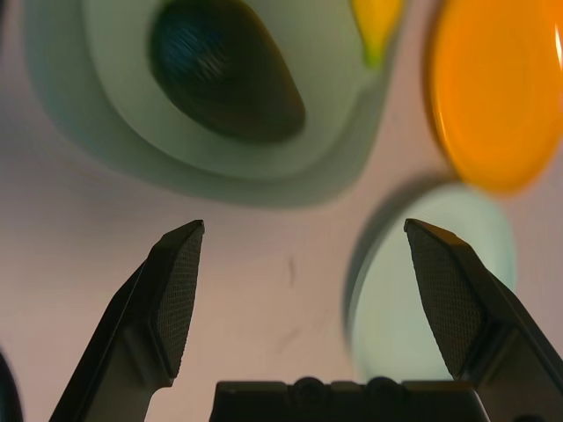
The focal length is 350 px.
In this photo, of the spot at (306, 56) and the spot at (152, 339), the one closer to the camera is the spot at (152, 339).
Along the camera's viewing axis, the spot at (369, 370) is 10.5 inches out.
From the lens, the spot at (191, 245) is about 4.3 inches away.
